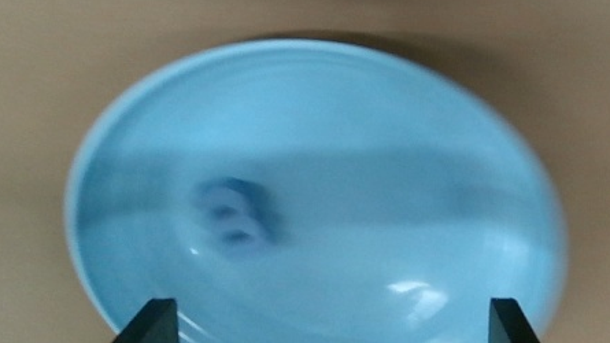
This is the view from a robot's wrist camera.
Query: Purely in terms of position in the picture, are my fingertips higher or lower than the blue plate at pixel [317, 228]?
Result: Lower
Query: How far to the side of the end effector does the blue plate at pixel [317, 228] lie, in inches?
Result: 0.5 in left
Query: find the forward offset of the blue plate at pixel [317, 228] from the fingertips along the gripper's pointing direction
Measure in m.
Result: Roughly 0.068 m
